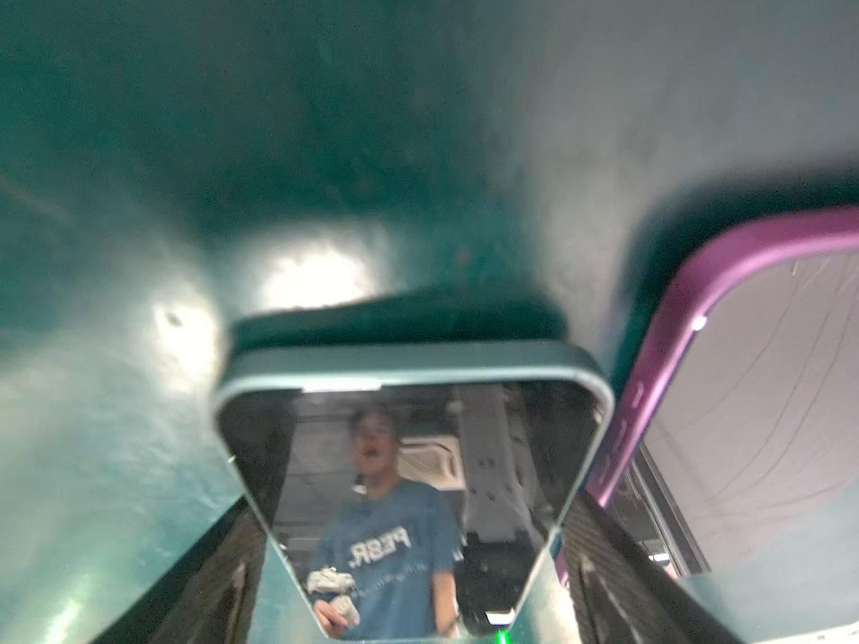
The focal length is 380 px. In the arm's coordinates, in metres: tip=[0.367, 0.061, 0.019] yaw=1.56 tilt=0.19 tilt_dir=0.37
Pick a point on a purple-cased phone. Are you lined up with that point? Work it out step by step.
Purple-cased phone: at (768, 378)
Going straight down, the gripper lands at: (410, 510)
Error right in the image ≈ 0.072 m
Error up in the image ≈ 0.039 m
Image right, in the arm's axes = (cos(yaw), sin(yaw)) = (cos(1.56), sin(1.56)) = (0.011, 1.000)
Image up, in the arm's axes = (-sin(yaw), cos(yaw)) = (-1.000, 0.011)
Move = error right × image right + error up × image up = 0.072 × (0.011, 1.000) + 0.039 × (-1.000, 0.011) = (-0.038, 0.072) m
Target = tip + move = (0.367, 0.061) + (-0.038, 0.072) = (0.329, 0.133) m
Length of the move = √((-0.038)² + 0.072²) = 0.081 m
Lined up (within 0.02 m)? 0.081 ≥ 0.02, so no
